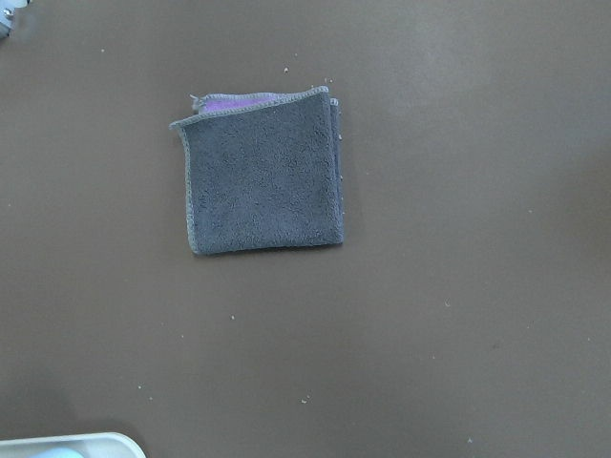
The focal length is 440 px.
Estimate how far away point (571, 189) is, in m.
0.323
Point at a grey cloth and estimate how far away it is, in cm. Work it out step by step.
Location: (262, 157)
Opposite edges: (252, 94), (264, 247)
Span in pixels = √((264 - 252)² + (247 - 94)²) = 153 px
True span ≈ 12.7 cm
Depth = focal length × true span / span in pixels = 440 × 12.7 / 153 = 36.5 cm
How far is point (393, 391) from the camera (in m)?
0.327
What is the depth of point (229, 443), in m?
0.342
